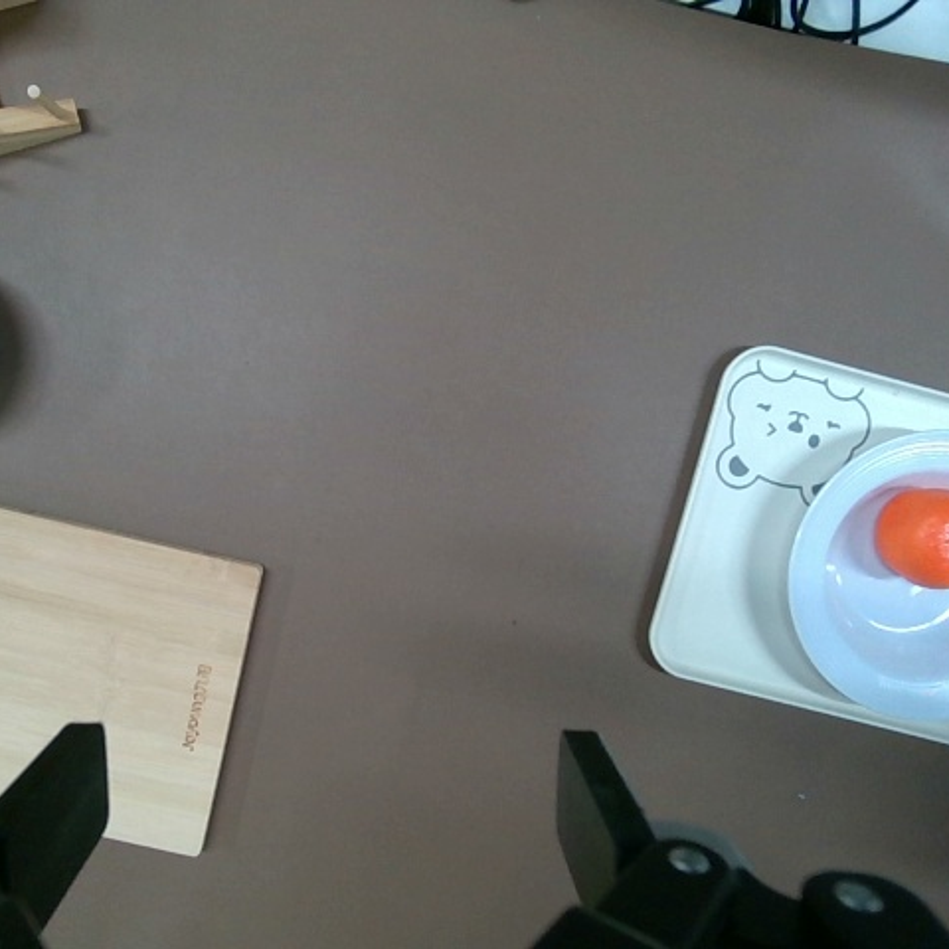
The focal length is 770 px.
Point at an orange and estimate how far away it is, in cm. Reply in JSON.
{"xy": [936, 532], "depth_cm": 54.3}
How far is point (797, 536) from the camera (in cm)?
59.4
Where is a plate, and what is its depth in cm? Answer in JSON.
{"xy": [910, 651], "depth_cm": 60.5}
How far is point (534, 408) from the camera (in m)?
0.595
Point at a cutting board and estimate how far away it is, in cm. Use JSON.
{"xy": [44, 623], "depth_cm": 59.1}
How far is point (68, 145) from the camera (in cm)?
57.9
